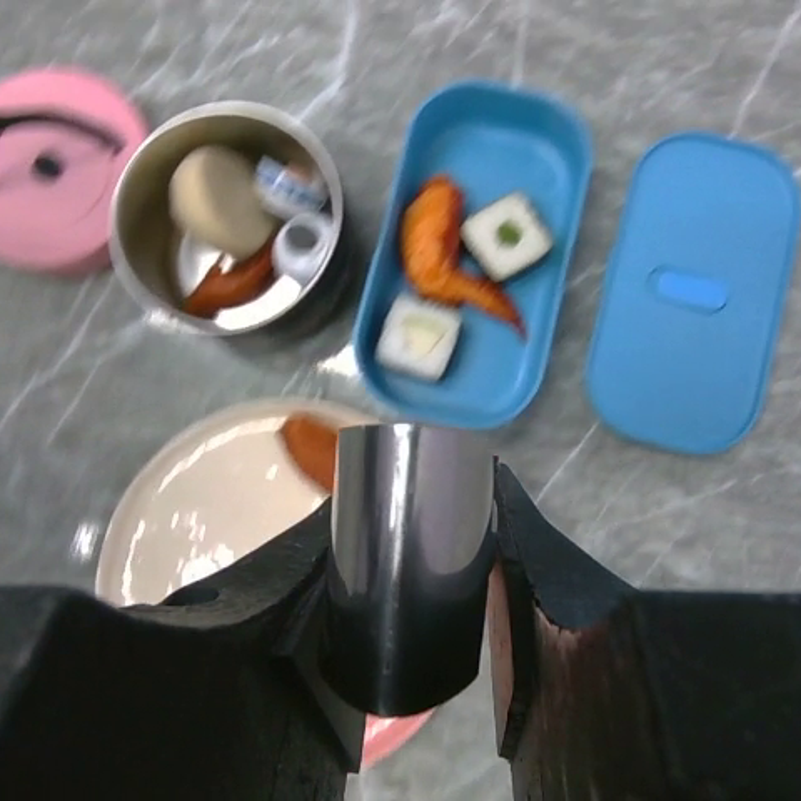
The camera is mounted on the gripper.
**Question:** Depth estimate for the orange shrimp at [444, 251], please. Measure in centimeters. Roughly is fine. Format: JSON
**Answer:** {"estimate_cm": 37}

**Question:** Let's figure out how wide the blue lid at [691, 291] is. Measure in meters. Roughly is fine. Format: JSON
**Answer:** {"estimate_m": 0.10}

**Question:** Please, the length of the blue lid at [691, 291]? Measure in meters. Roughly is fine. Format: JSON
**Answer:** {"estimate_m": 0.19}

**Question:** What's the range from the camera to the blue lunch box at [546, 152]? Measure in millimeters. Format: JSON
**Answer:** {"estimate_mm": 391}

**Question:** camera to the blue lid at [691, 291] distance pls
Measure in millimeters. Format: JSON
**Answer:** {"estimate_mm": 380}

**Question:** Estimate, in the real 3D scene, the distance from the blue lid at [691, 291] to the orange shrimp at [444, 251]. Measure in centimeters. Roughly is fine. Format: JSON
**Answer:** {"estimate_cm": 14}

